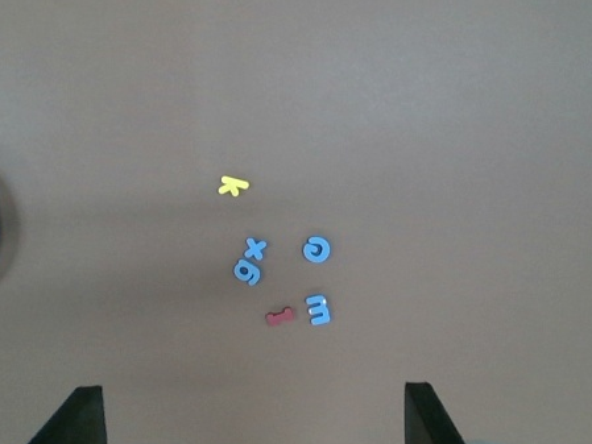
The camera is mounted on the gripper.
Tell me how far into the scene the point at (495, 181) sits, measured from the camera. Give it in inches. Roughly is fine. approx. 24 inches
Next, the distance between the point at (467, 264) and the point at (303, 366). Give it in inches. Roughly is fine. approx. 10 inches
What is the depth value of the point at (177, 310)? Give it in inches. Roughly is fine. approx. 25 inches
How far does the point at (467, 264) lie from the point of view of this shot? Give it in inches. Roughly is fine. approx. 25 inches
distance camera the point at (586, 11)
Give it in inches. Roughly is fine. approx. 23 inches
Depth to the point at (405, 355), please. Give it in inches. Roughly is fine. approx. 26 inches
dist the point at (495, 181) to the point at (177, 310)? Give it in inches. Roughly is fine. approx. 17 inches
Camera distance of the point at (303, 366)? Give it in inches. Roughly is fine. approx. 26 inches
